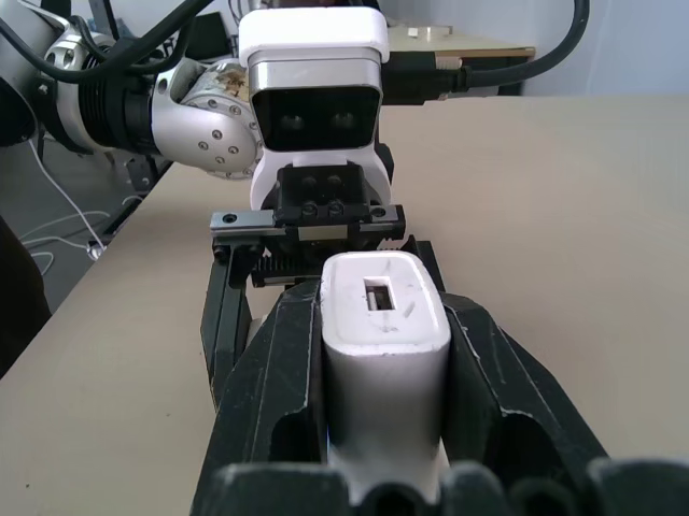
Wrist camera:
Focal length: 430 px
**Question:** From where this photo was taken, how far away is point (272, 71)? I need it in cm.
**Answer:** 12.1 centimetres

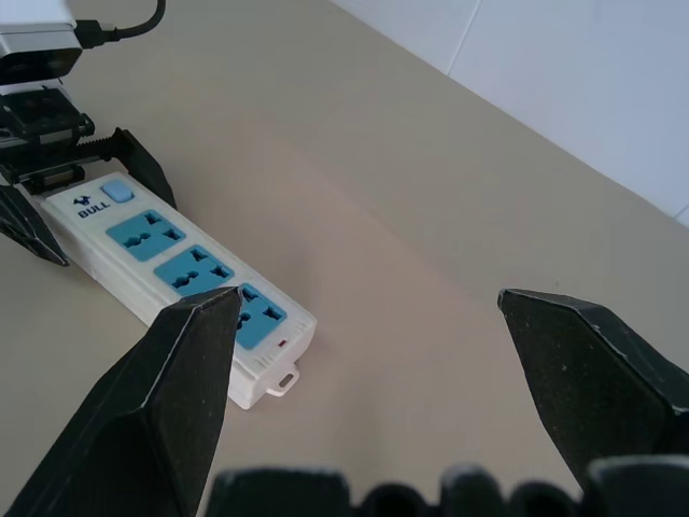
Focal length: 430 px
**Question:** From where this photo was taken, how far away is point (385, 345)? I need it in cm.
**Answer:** 30.0 centimetres

